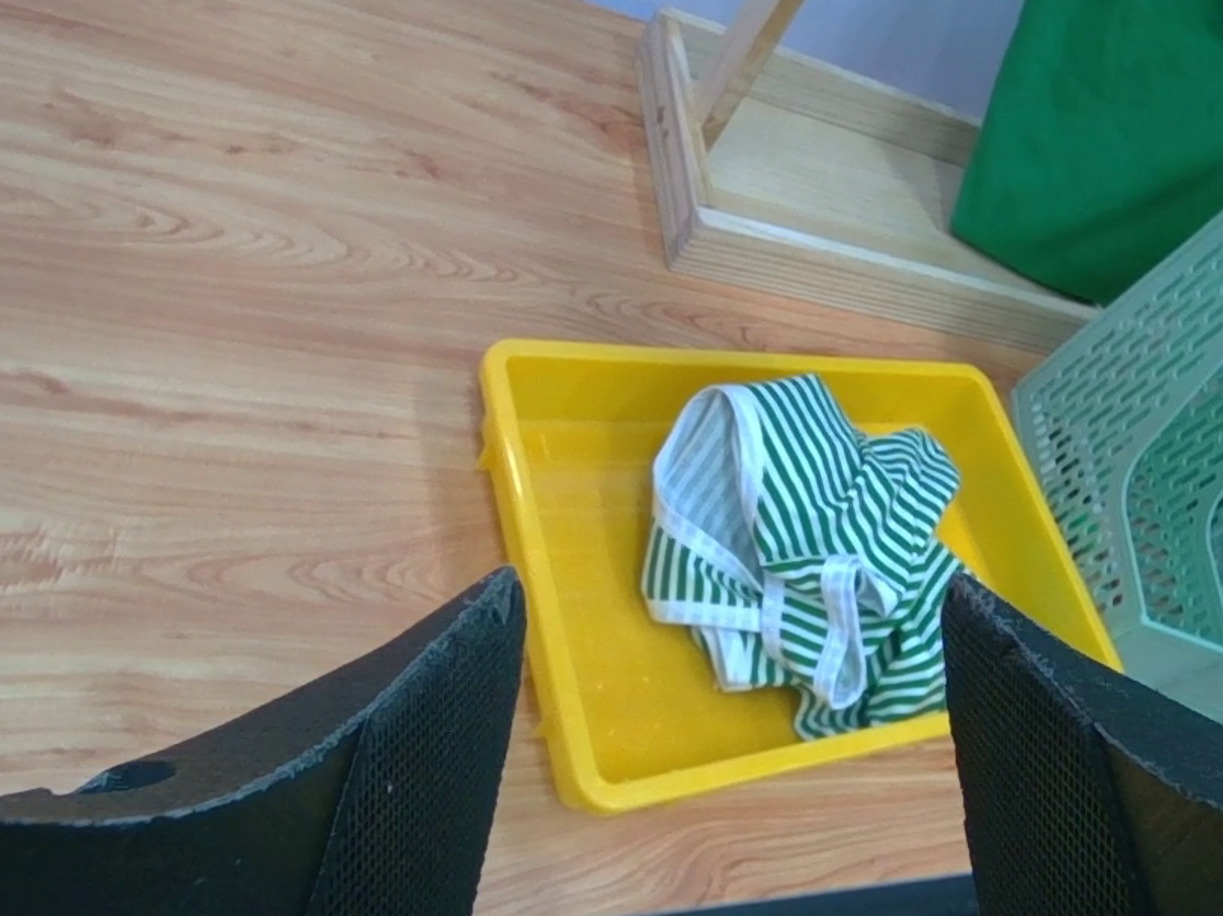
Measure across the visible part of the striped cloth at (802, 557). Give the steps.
True size ≈ 17.2 cm
Opposite edges: (789, 683), (821, 379)
Apparent size = √((821 − 789)² + (683 − 379)²) = 306 px
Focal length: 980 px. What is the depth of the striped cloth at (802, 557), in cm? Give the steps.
Distance from the camera = focal length × true size ÷ apparent size = 980 × 17.2 ÷ 306 = 55.1 cm
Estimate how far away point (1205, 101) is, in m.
0.75
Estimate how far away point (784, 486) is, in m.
0.52
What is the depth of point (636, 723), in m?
0.51
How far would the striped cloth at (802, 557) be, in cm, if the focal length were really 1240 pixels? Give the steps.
Distance from the camera = focal length × true size ÷ apparent size = 1240 × 17.2 ÷ 306 = 69.7 cm
